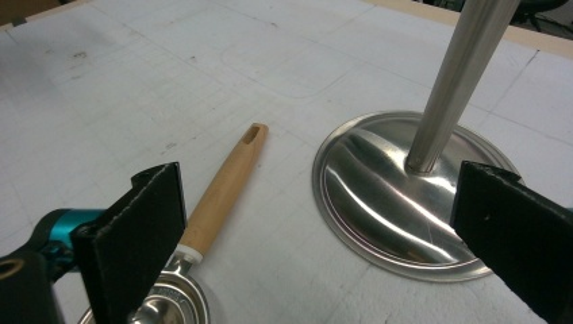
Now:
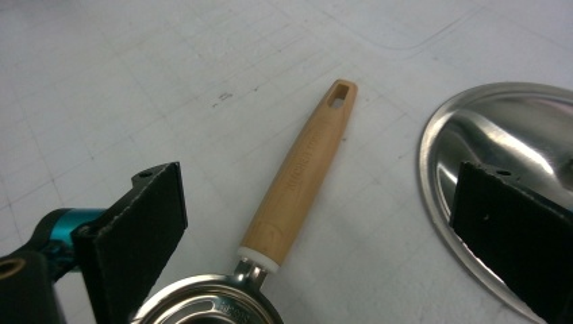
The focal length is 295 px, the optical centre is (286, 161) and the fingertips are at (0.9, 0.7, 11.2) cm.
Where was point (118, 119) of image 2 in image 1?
[86, 172]
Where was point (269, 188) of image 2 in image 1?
[197, 203]
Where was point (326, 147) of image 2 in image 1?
[239, 170]
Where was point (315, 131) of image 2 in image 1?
[231, 160]
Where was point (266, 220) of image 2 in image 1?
[191, 223]
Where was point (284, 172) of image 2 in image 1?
[207, 190]
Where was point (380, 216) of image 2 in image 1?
[284, 216]
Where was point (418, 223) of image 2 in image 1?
[311, 217]
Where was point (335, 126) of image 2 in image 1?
[247, 155]
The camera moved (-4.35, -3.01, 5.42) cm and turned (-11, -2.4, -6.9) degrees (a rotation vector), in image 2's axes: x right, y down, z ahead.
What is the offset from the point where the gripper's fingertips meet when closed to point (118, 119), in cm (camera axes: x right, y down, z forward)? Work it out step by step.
In image 1: (86, 172)
Lens distortion: small
With the camera's turn undone = (86, 172) rotated by (11, 2.4, 6.9) degrees = (104, 92)
Parallax in y = 92 - 119 = -27 px
Pixels from centre = 92 - 161 = -69 px
Depth = (focal length * move down - pixels from centre * move ahead) / parallax = (295 * (-3.01) - (-69) * 5.42) / (-27) = (-887.95 - (-373.98)) / (-27) = -513.97 / (-27) = 19.0 cm
Right of the camera = (x - centre x) * depth / focal length = (118 - 286) * 19.0 / 295 = -10.8 cm
Down from the camera = (y - centre y) * depth / focal length = (119 - 161) * 19.0 / 295 = -2.7 cm
From the fingertips = (right, down, depth) - fingertips = (-10.8, -2.7, 19.0) - (0.9, 0.7, 11.2) = (-11.7, -3.4, 7.8) cm
Would closing now pinch that exact spot? no
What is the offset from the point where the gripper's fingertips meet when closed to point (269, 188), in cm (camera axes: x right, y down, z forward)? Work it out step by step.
In image 1: (197, 203)
Lens distortion: small
With the camera's turn undone = (197, 203) rotated by (11, 2.4, 6.9) degrees = (210, 136)
Parallax in x = 210 - 269 = -59 px
Pixels from centre = 210 - 286 = -76 px
Depth = (focal length * move right - pixels from centre * move ahead) / parallax = (295 * (-4.35) - (-76) * 5.42) / (-59) = (-1283.25 - (-411.92)) / (-59) = -871.33 / (-59) = 14.8 cm
Right of the camera = (x - centre x) * depth / focal length = (269 - 286) * 14.8 / 295 = -0.9 cm
Down from the camera = (y - centre y) * depth / focal length = (188 - 161) * 14.8 / 295 = 1.4 cm
From the fingertips = (right, down, depth) - fingertips = (-0.9, 1.4, 14.8) - (0.9, 0.7, 11.2) = (-1.8, 0.7, 3.6) cm
Would closing now pinch that exact spot? no
